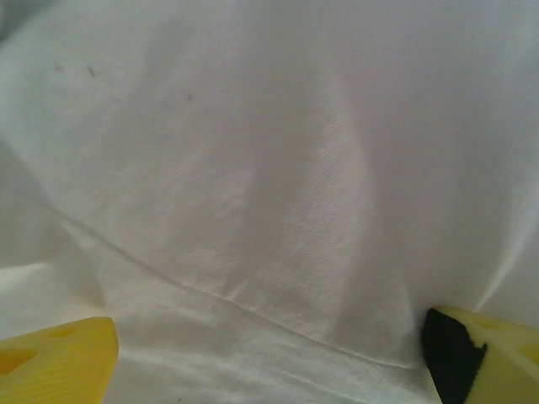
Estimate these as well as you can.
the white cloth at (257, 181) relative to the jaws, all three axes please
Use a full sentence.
The gripper-frame move from the fingertips to the white cloth at (257, 181) is 0.4 cm left, 3.8 cm up and 1.4 cm forward.
